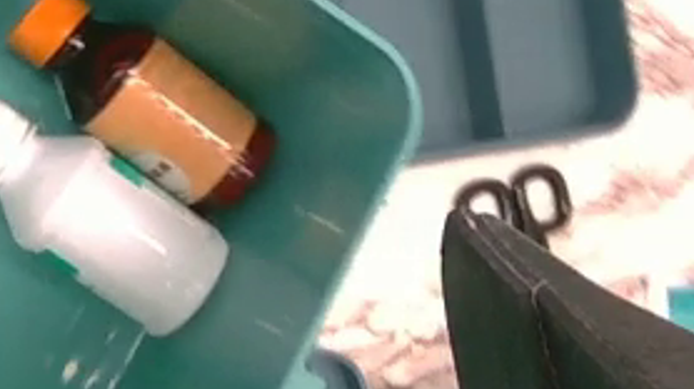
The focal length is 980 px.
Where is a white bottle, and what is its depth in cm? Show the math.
Position in the image: (81, 205)
Edges: (54, 255), (123, 163)
Size in pixels = sqrt((123 - 54)**2 + (255 - 163)**2) = 115 px
True size ~ 3.9 cm
Distance from the camera = focal length * true size / size in pixels = 980 * 3.9 / 115 = 33.2 cm
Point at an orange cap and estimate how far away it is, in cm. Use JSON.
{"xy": [58, 11], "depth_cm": 33.8}
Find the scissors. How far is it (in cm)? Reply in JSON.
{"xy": [508, 193], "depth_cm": 44.6}
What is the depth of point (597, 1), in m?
0.466
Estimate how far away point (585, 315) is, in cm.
10.0
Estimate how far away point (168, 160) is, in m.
0.348
